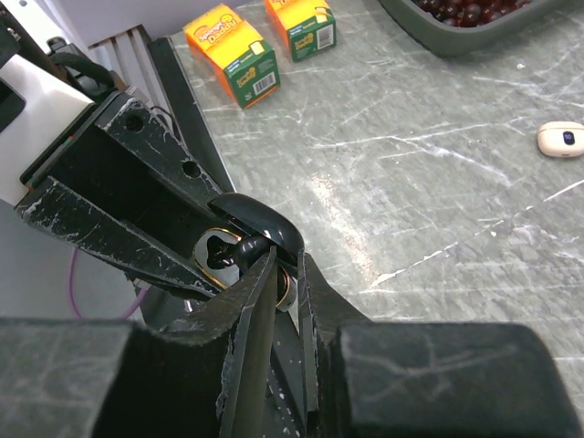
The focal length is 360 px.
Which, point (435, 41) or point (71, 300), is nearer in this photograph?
point (71, 300)

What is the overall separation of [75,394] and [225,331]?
41mm

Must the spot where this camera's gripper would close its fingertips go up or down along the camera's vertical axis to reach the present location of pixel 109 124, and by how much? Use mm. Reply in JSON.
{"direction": "up", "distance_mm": 59}

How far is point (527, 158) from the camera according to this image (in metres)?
0.447

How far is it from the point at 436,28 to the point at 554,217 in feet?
0.914

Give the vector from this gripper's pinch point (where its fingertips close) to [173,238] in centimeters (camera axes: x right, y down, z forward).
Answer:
(-6.4, -0.6, 5.0)

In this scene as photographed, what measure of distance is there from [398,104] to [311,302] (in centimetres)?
46.1

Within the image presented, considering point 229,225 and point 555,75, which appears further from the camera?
point 555,75

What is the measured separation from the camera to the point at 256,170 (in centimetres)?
48.2

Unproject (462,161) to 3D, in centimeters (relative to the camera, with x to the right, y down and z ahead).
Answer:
(20.9, -7.2, 45.6)

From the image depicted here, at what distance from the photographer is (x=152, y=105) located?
538 millimetres

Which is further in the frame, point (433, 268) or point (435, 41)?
point (435, 41)

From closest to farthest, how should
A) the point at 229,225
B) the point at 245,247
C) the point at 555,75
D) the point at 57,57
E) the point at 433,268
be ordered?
the point at 245,247 → the point at 229,225 → the point at 57,57 → the point at 433,268 → the point at 555,75

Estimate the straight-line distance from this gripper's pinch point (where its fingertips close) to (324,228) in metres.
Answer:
0.296

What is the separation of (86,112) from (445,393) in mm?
186

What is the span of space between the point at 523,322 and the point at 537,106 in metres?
0.287

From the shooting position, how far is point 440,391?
0.030 meters

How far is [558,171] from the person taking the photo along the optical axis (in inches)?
17.23

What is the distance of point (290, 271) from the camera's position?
0.525 feet

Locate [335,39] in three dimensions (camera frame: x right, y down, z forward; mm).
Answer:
(55, -265, 533)

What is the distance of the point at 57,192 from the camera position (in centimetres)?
14.9

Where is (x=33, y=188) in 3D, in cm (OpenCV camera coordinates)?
(-11.4, -1.2, 15.3)

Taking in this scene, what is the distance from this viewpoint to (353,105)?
1.650 ft

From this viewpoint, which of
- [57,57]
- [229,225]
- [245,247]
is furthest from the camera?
[57,57]

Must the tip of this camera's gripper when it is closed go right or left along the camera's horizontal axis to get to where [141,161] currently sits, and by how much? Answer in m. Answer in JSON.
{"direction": "left", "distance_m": 0.068}

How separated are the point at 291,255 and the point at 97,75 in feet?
0.785

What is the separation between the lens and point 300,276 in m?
0.117
